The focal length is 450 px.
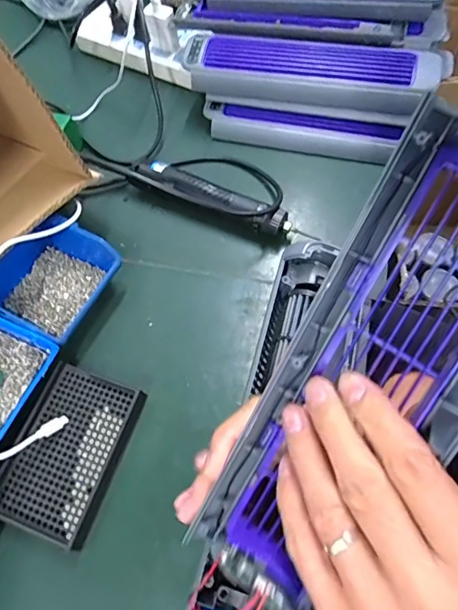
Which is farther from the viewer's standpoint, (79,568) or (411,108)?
(411,108)

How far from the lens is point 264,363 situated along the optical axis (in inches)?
16.17

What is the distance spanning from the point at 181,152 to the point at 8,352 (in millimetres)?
330

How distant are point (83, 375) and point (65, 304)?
0.086 m

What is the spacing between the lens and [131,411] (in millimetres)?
424

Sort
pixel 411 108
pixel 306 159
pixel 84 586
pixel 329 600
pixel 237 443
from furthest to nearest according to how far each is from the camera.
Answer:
pixel 306 159, pixel 411 108, pixel 84 586, pixel 237 443, pixel 329 600

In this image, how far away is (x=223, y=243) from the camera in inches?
20.20

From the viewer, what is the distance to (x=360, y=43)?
0.512m

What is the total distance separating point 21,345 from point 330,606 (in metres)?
0.363

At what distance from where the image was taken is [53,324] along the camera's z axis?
1.547 feet

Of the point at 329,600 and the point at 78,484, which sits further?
the point at 78,484

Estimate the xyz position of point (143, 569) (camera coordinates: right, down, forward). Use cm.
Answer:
(-7.0, 21.3, 38.5)

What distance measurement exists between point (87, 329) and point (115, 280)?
0.062 m

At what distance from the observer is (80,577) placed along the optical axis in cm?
38.0

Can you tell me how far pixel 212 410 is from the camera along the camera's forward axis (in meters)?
0.430

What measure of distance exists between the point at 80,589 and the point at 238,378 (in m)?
0.210

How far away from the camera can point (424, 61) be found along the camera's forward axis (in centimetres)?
48.5

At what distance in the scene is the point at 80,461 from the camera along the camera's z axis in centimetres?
41.1

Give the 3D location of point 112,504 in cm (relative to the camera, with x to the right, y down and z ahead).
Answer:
(-10.0, 16.9, 39.9)

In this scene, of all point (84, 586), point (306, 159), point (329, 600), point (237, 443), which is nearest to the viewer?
point (329, 600)

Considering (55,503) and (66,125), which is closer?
(55,503)

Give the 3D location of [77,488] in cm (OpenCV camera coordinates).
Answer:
(-13.0, 15.6, 40.1)

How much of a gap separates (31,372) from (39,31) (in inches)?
23.79
